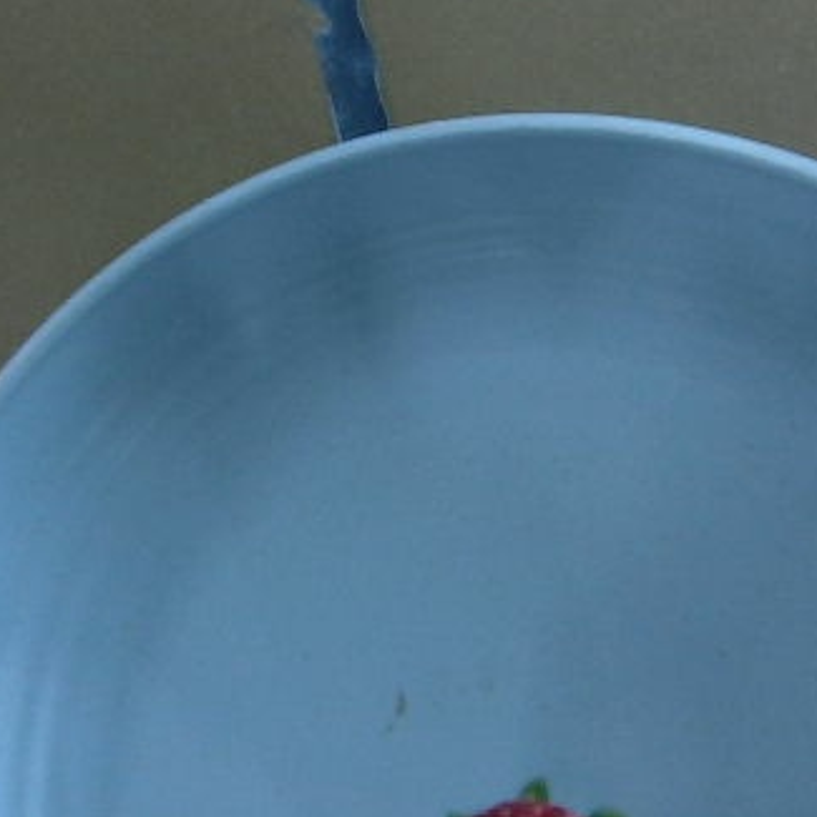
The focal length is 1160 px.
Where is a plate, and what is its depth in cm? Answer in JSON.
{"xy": [624, 461], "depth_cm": 17.4}
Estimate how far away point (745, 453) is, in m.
0.170
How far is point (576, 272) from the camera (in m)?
0.174
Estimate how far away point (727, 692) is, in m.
0.166
